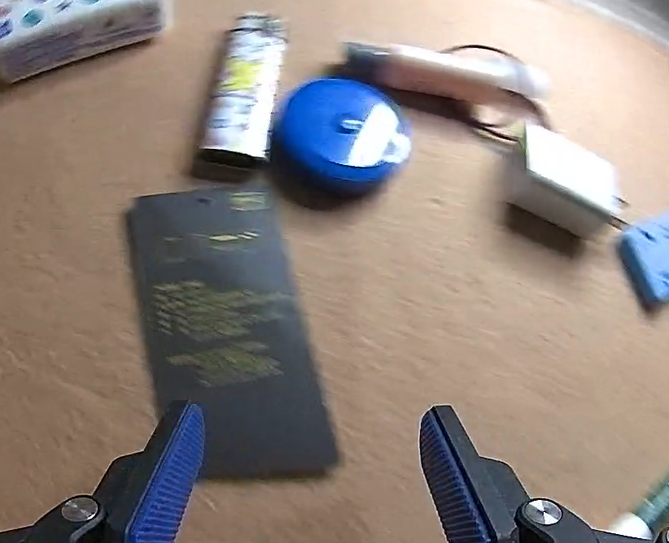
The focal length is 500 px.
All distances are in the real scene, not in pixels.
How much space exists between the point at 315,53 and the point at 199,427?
0.168m

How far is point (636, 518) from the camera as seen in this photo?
0.499ft

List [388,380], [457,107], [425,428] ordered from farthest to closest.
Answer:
[457,107] → [388,380] → [425,428]

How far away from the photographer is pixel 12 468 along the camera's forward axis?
0.119 meters

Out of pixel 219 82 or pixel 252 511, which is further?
pixel 219 82

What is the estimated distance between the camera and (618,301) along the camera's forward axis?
204 mm

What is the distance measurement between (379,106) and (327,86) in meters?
0.022

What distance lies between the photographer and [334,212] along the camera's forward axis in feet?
0.595

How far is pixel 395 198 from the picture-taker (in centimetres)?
19.1

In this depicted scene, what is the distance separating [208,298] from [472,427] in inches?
3.90

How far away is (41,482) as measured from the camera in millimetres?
121

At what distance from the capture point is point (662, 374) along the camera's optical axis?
196 millimetres

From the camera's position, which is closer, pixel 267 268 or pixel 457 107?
pixel 267 268

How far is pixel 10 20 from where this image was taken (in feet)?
0.483

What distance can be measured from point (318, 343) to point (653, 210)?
0.679ft

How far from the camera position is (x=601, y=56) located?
289mm

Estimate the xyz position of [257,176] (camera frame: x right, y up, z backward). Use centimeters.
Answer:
(-2.8, 3.5, -17.9)

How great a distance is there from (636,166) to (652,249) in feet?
0.206

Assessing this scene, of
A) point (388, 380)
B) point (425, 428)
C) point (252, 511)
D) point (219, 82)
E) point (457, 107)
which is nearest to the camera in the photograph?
point (425, 428)

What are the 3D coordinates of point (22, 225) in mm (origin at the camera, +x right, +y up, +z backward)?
(-107, 16, -148)

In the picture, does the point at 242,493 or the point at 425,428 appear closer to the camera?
the point at 425,428

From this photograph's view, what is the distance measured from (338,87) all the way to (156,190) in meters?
0.081

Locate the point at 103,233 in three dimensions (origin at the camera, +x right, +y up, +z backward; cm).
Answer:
(-7.7, 1.3, -15.5)
